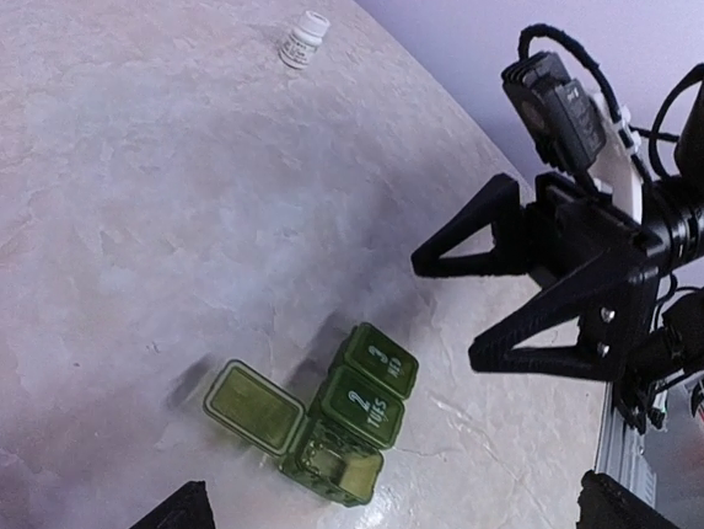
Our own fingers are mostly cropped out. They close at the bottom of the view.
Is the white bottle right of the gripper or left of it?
left

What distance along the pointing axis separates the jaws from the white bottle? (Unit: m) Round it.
0.34 m

